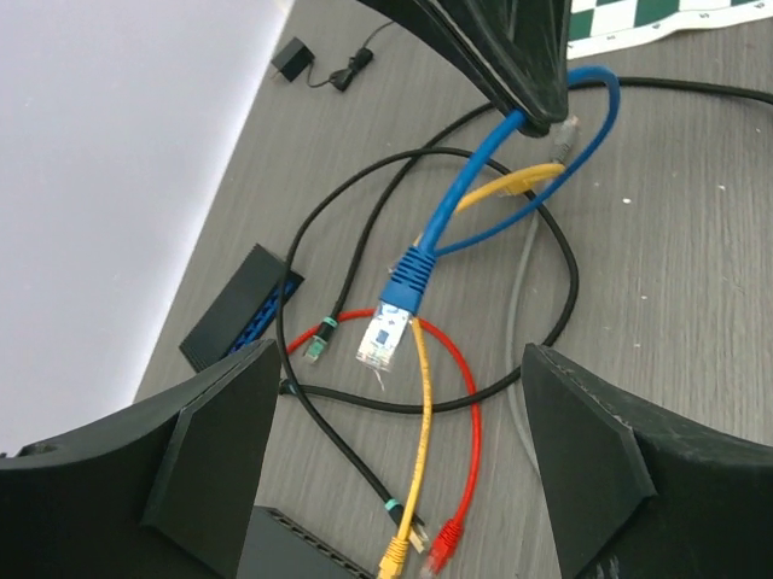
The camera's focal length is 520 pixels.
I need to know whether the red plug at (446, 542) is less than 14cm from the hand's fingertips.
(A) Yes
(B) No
(B) No
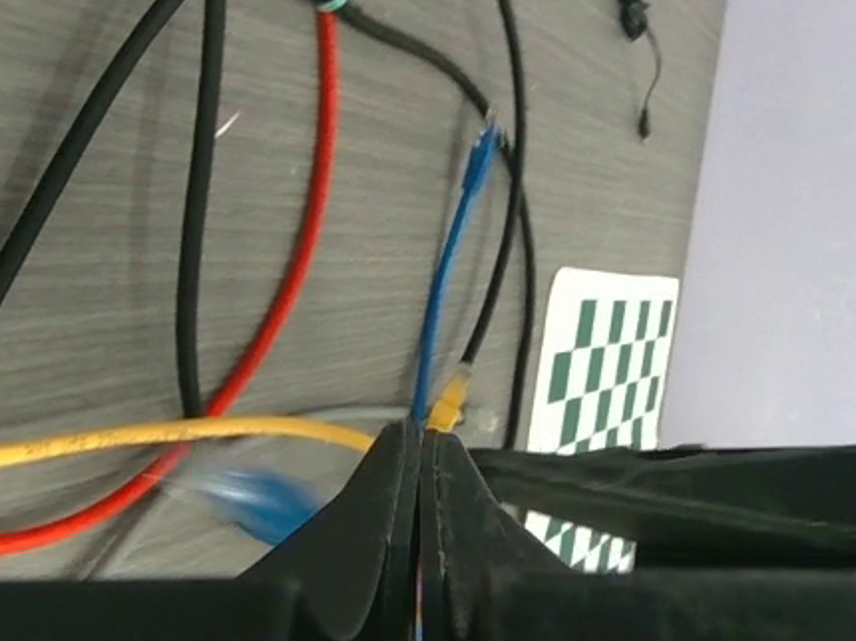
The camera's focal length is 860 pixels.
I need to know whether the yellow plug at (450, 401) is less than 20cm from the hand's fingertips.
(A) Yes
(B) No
(B) No
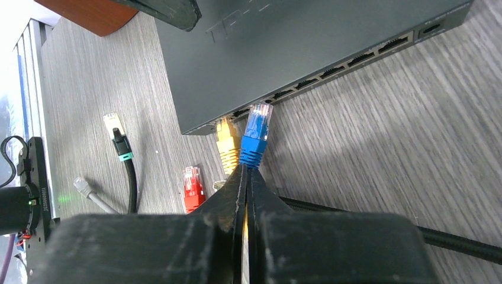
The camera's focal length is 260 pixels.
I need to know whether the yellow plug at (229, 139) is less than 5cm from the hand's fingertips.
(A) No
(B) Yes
(B) Yes
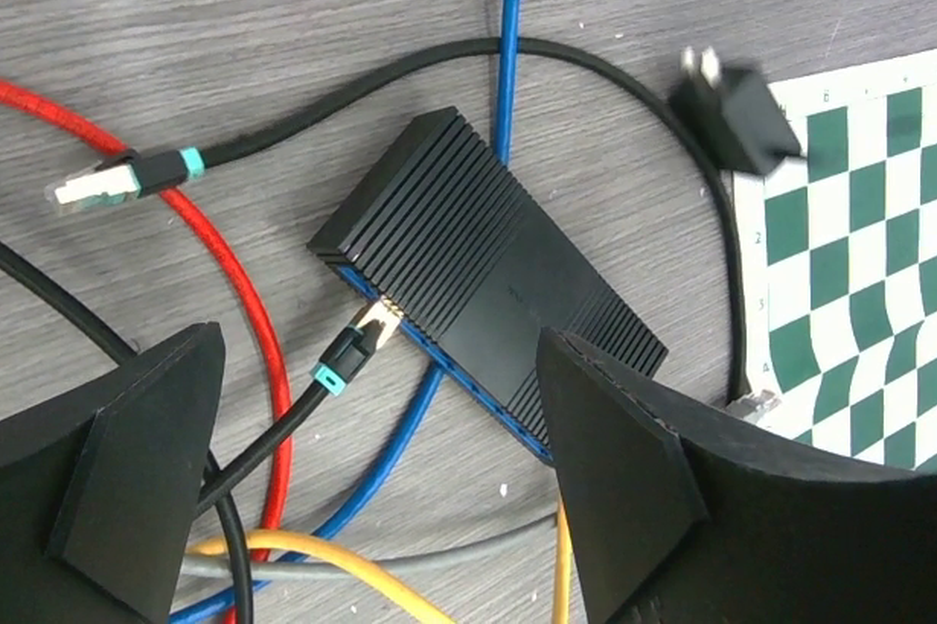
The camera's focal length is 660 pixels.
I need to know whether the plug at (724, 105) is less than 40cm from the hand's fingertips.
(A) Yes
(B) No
(A) Yes
